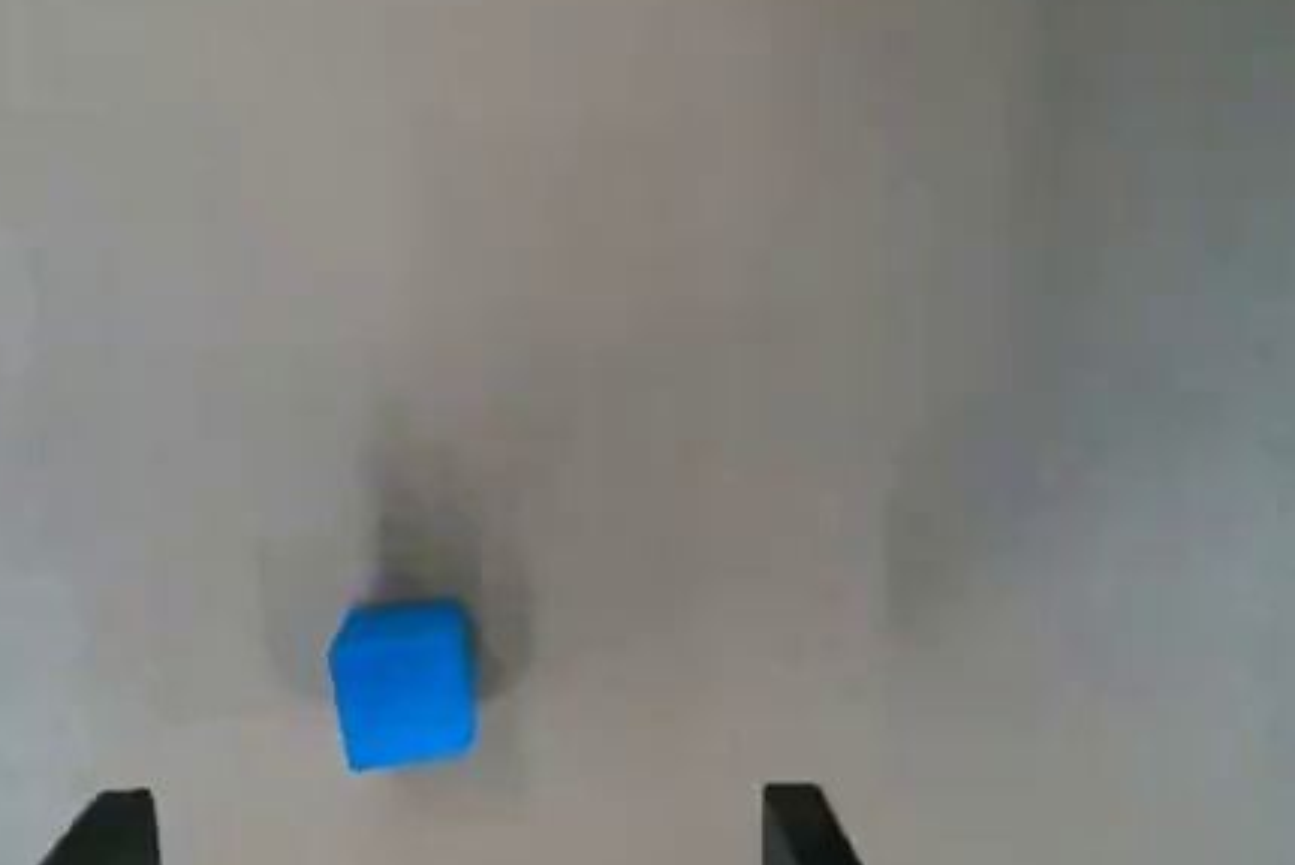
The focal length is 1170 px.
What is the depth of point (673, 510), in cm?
19.5
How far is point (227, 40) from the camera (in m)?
0.185
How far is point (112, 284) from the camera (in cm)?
18.8
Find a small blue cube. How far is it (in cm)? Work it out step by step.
Location: (399, 655)
Edges: (398, 604), (410, 761)
Size in the image = √((410 - 398)² + (761 - 604)²) = 157 px
Physical size ≈ 2.4 cm
Depth = focal length × physical size / size in the image = 1170 × 2.4 / 157 = 17.9 cm
